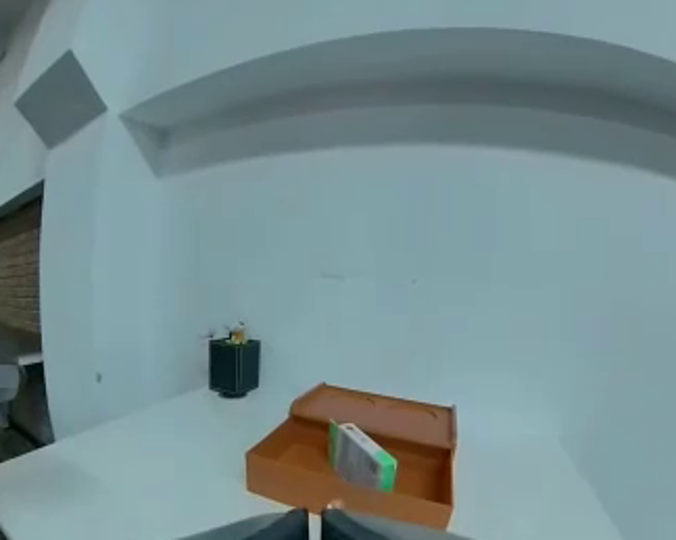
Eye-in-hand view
the camera and point column 480, row 251 more than 100 centimeters apart?
Answer:
No.
Where along the depth axis is point column 151, row 288, counting from the camera (cm)? Roughly is fine.
Answer:
About 93 centimeters.
Is point column 497, row 180 more than 40 centimeters from where the picture was taken?
Answer:
Yes.
Of the two, point column 176, row 253 and point column 470, row 228, which is closest to the camera?
Answer:
Point column 470, row 228.
how far is point column 497, row 180 from point column 67, row 320 in real life
(Unit: cm) Roughly is fine.
Answer:
About 125 centimeters.
Camera distance of point column 67, row 320 (cm)? Roughly is fine.
Answer:
About 80 centimeters.
